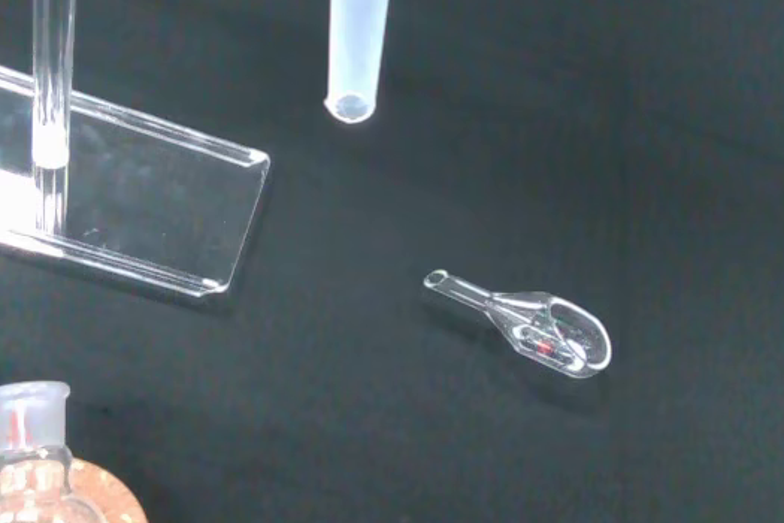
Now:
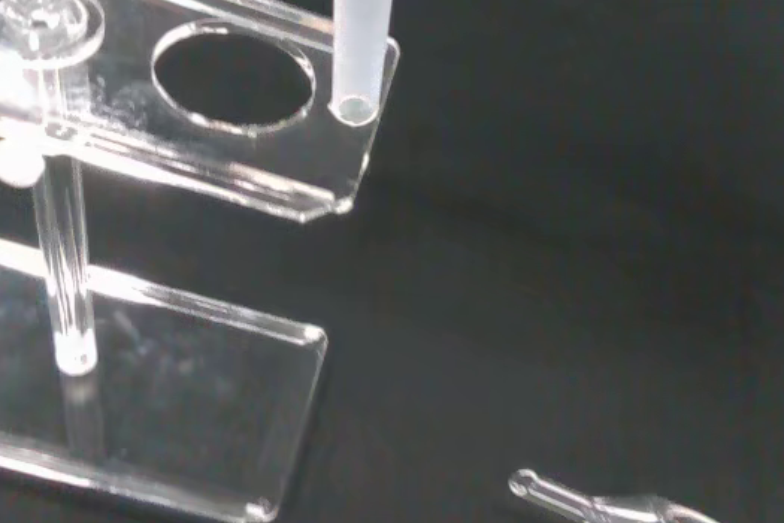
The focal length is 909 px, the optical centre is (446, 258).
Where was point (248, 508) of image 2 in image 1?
[204, 282]
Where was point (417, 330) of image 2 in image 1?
[347, 164]
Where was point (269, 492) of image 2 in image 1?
[221, 272]
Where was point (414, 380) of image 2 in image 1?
[344, 201]
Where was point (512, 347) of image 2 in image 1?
[429, 183]
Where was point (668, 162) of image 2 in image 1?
[567, 51]
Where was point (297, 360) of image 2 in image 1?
[243, 178]
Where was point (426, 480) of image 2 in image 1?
[354, 275]
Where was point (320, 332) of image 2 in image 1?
[264, 156]
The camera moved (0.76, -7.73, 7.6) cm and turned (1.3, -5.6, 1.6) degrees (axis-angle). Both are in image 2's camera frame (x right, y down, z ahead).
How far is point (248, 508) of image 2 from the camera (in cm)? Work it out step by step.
In image 1: (204, 282)
Lens distortion: small
With the camera's turn undone = (204, 282) rotated by (-1.3, 5.6, -1.6) degrees = (298, 307)
Parallax in y = 307 - 508 = -201 px
Pixels from centre = 307 - 258 = 49 px
Depth = (focal length * move down - pixels from centre * move ahead) / parallax = (909 * (-7.73) - 49 * 7.6) / (-201) = (-7026.57 - 372.4) / (-201) = -7398.97 / (-201) = 36.8 cm
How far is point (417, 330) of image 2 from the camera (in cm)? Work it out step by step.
In image 1: (347, 164)
Lens distortion: small
With the camera's turn undone = (347, 164) rotated by (-1.3, 5.6, -1.6) degrees = (434, 187)
Parallax in y = 187 - 330 = -143 px
Pixels from centre = 187 - 258 = -71 px
Depth = (focal length * move down - pixels from centre * move ahead) / parallax = (909 * (-7.73) - (-71) * 7.6) / (-143) = (-7026.57 - (-539.6)) / (-143) = -6486.97 / (-143) = 45.4 cm
